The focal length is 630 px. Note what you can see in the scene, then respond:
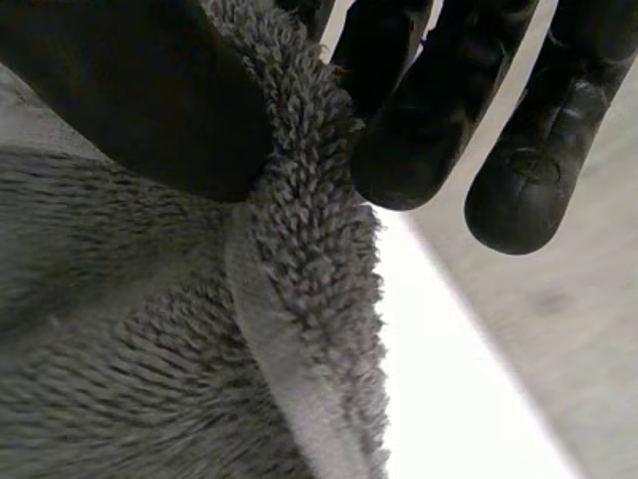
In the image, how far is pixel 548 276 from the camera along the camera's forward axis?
0.583m

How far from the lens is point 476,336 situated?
0.598 m

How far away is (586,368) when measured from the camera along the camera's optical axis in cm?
56.5

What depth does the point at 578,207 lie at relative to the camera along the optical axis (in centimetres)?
57.0

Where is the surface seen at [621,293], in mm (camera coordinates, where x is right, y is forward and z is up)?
(266, 550, -48)

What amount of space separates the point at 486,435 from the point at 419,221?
229mm

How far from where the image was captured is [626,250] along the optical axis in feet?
1.798

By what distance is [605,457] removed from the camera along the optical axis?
21.90 inches

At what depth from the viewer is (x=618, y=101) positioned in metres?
0.551

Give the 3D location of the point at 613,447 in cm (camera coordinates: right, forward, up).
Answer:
(26.3, 55.3, -18.7)

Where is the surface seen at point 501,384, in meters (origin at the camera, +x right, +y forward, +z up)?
(0.169, 0.576, -0.134)

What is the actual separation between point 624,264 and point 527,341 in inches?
4.39

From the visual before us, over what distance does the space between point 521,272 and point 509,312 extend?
4.0 cm

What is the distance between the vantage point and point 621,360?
55.0 cm

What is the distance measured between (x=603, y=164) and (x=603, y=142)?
2.0 cm

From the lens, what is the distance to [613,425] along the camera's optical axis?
55.3cm

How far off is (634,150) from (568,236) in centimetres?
9.2

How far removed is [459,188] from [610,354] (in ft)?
0.680
